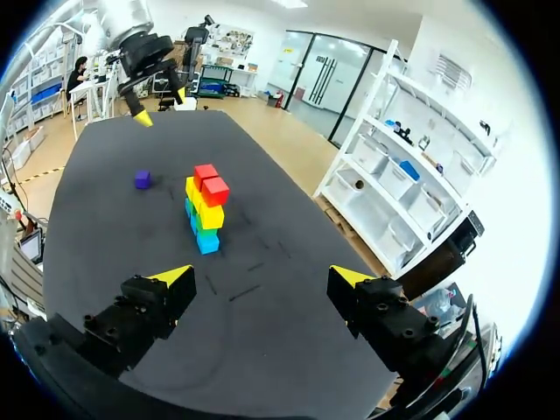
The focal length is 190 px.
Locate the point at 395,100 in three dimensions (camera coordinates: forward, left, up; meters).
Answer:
(1.262, -1.225, 1.004)

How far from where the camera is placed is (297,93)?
11.332 feet

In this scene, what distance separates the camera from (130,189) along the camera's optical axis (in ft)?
1.094

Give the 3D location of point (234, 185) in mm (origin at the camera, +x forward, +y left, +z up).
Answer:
(458, 83, 47)

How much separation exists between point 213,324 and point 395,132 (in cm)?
163.9

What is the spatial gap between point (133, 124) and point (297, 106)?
373.1cm

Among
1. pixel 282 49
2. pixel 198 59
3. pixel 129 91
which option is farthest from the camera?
pixel 282 49

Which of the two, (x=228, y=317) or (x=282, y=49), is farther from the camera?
(x=282, y=49)

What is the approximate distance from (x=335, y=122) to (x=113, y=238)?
3.610m

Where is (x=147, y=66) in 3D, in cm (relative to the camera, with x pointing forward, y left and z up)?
(21.3, 22.2, 25.2)

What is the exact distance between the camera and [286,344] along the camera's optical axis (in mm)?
227

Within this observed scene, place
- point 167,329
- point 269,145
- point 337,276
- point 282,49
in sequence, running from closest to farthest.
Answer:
point 167,329
point 337,276
point 269,145
point 282,49

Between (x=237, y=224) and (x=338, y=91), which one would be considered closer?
(x=237, y=224)

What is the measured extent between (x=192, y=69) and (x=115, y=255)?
3134mm

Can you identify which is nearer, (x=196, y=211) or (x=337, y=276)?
(x=337, y=276)

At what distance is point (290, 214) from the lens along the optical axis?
1.459 ft

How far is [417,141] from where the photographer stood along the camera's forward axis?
3.986 ft

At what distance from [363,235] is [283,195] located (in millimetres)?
1260

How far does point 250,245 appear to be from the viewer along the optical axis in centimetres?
34.8

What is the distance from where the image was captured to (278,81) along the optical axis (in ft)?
12.126

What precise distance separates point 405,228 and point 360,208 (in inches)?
20.08

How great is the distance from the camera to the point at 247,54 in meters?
3.188

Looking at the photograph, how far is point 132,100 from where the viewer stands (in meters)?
0.224
